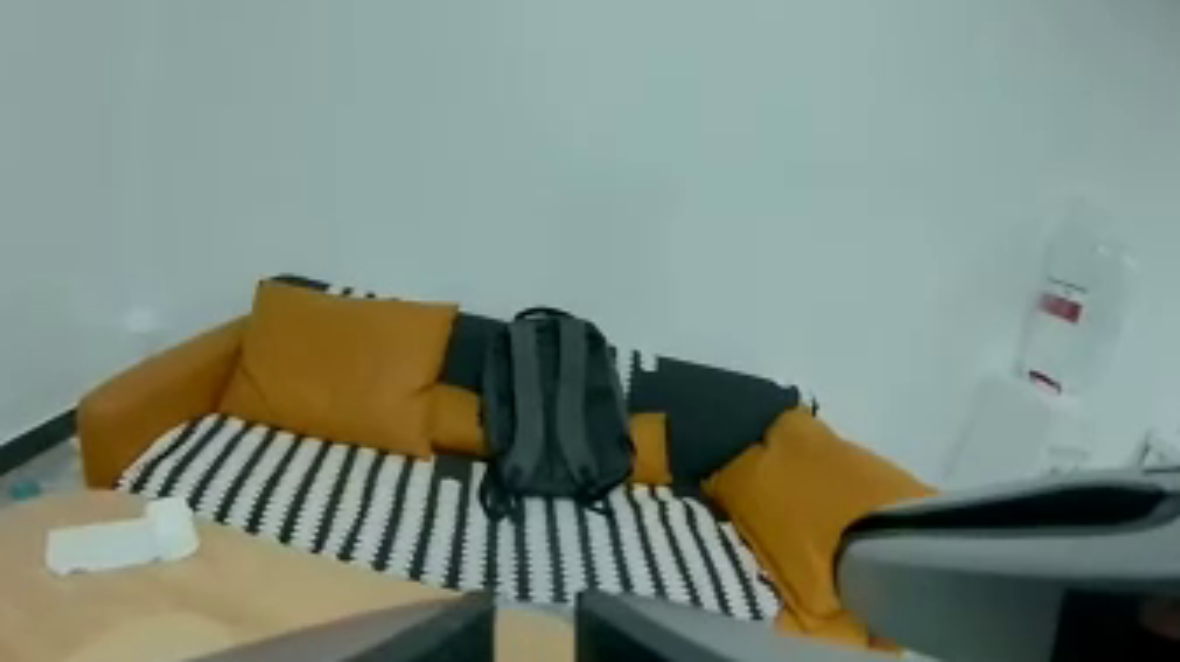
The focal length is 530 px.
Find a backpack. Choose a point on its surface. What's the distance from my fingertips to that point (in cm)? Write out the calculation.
Where the fingertips would meet: at (567, 572), depth ≈ 11.0 cm
Backpack: at (554, 408), depth ≈ 119.8 cm
Ahead = object depth - fingertip depth = 119.8 - 11.0 = 108.8 cm
Right of the fingertips ≈ 4.7 cm
Down from the fingertips ≈ 12.7 cm
Straight-line distance = √(ahead² + right² + down²) = √(108.8² + 4.7² + 12.7²) = 109.6 cm
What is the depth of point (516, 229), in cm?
134.7
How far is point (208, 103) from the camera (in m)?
1.315
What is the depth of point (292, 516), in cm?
90.9
